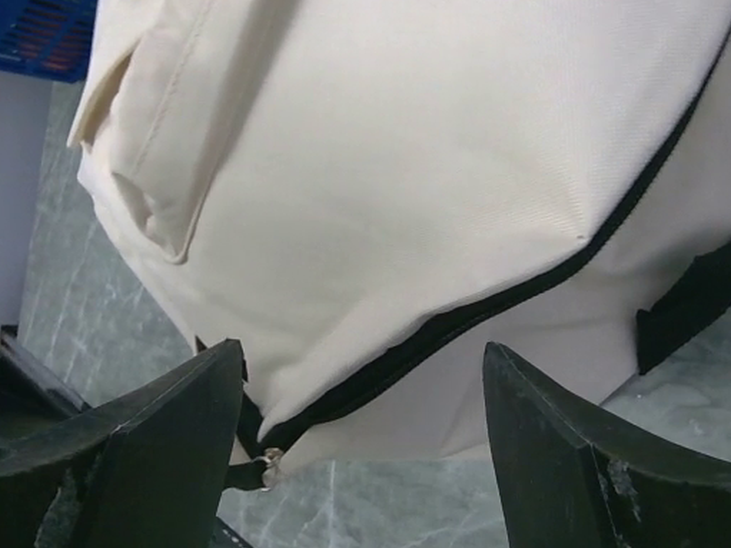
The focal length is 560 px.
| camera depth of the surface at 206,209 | 267 mm |
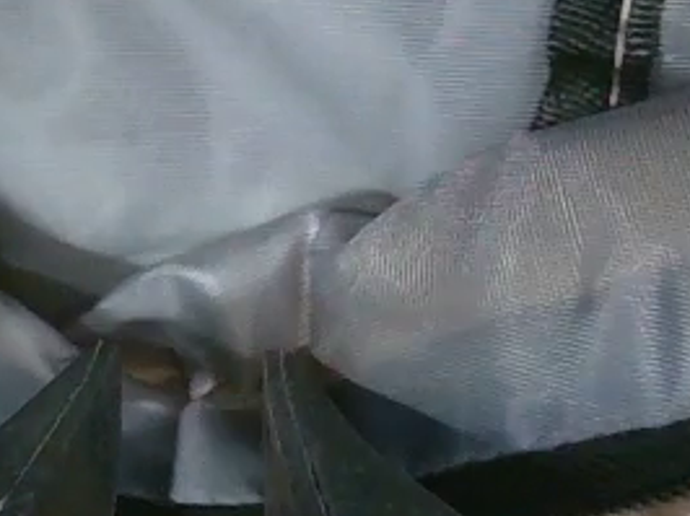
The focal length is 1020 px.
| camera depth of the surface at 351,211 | 148 mm |
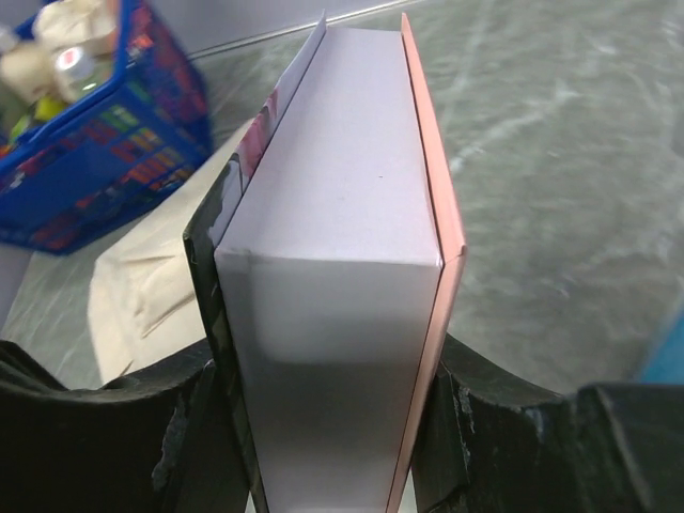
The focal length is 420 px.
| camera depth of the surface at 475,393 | 67 mm |
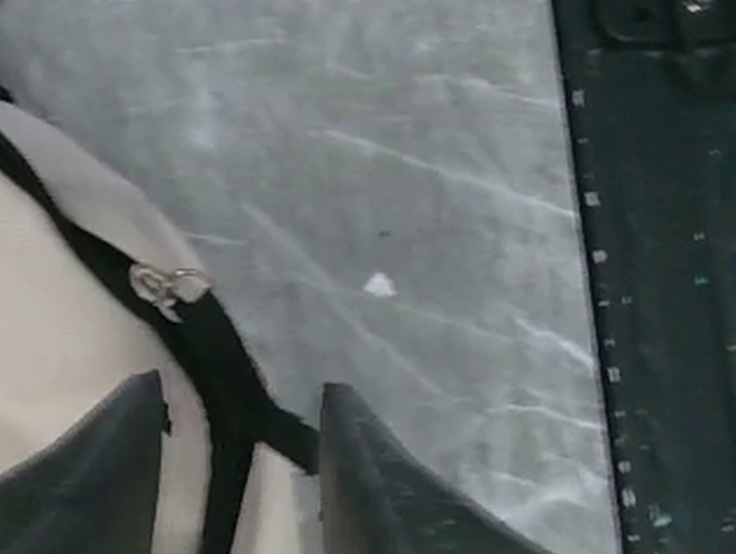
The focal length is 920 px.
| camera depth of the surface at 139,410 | 125 mm |
